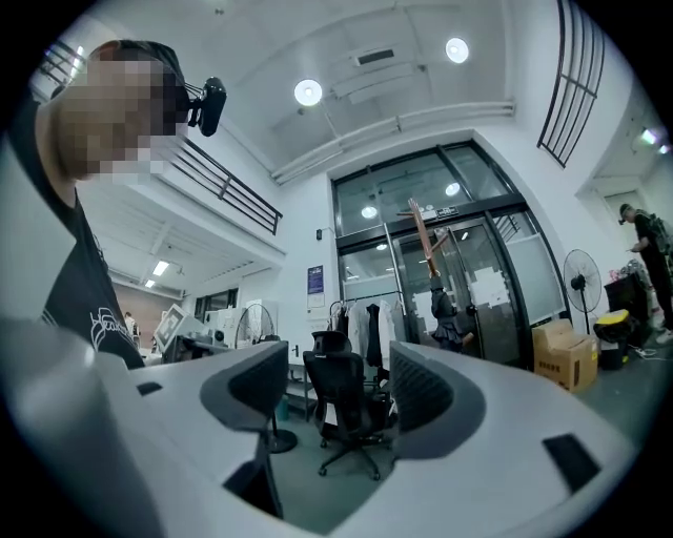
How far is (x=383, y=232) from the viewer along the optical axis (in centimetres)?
245.7

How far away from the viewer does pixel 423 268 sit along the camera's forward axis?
211.3 cm

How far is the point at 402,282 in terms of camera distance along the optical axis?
214.1 cm

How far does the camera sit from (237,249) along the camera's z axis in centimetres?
223.6

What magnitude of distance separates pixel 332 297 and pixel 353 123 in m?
3.571

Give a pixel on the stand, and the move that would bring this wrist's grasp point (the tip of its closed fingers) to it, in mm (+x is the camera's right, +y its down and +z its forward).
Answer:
(423,238), offset (376, -177, 519)

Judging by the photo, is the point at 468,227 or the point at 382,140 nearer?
the point at 468,227

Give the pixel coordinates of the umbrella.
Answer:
[441,306]

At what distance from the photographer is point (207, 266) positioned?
10.327 feet

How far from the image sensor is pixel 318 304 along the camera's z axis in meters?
2.287

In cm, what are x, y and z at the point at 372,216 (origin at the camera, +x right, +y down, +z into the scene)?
(67.0, -93.3, 284.8)

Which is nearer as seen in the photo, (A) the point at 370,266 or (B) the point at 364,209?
(A) the point at 370,266

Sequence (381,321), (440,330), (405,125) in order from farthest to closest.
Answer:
(405,125) > (381,321) > (440,330)

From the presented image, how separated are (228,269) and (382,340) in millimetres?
3744

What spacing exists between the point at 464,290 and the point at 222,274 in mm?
5102

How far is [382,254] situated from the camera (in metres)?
2.472

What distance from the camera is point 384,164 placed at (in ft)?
10.151

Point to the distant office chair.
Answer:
(342, 405)

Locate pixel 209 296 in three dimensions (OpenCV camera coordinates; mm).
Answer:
(-4251, 1003, 4448)

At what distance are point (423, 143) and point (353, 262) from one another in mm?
2952

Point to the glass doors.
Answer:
[484,273]
